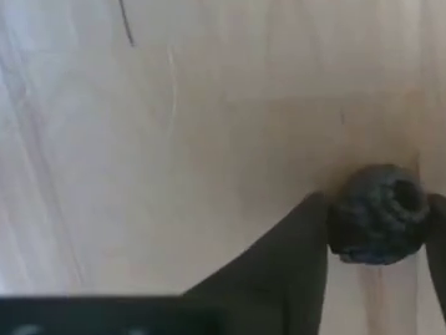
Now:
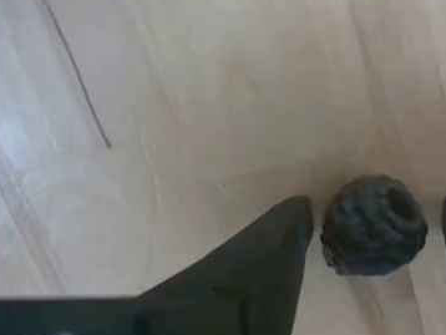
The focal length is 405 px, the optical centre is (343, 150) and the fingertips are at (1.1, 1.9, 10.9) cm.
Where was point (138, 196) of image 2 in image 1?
[155, 105]
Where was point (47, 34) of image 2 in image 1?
out of view
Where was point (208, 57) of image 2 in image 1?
out of view
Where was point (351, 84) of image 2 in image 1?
[404, 24]
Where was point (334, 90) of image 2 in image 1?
[385, 27]
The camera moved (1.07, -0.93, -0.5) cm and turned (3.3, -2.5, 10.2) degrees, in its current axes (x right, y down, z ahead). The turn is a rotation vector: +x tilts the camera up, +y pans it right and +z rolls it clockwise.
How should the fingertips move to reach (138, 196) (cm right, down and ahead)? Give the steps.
In image 1: (155, 105)
Lens distortion: small
Corrected for the turn = (155, 105) rotated by (-3.3, 2.5, -10.2) degrees = (174, 161)
Shift in x = 174 − 138 = 36 px
Pixels from centre = 174 − 343 = -169 px
Depth = (focal length × move right − pixels from centre × move ahead) / shift = (405 × 1.07 − (-169) × (-0.5)) / 36 = (433.35 − 84.5) / 36 = 348.85 / 36 = 9.7 cm
Right of the camera = (x − centre x) × depth / focal length = (138 − 343) × 9.7 / 405 = -4.9 cm
Down from the camera = (y − centre y) × depth / focal length = (196 − 150) × 9.7 / 405 = 1.1 cm
From the fingertips = (right, down, depth) − fingertips = (-4.9, 1.1, 9.7) − (1.1, 1.9, 10.9) = (-6.0, -0.8, -1.2) cm
If I closed now, would that point be between the fingertips? no
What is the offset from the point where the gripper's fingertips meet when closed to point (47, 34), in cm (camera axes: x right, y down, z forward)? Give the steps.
In image 1: out of view, so can't triangulate
Depth by eye ≈ 9.0 cm
Right of the camera = (x − centre x) × depth / focal length = (47 − 343) × 9.0 / 405 = -6.6 cm
Down from the camera = (y − centre y) × depth / focal length = (34 − 150) × 9.0 / 405 = -2.6 cm
From the fingertips = (right, down, depth) − fingertips = (-6.6, -2.6, 9.0) − (1.1, 1.9, 10.9) = (-7.7, -4.5, -1.9) cm
If I closed now, would that point be between the fingertips? no
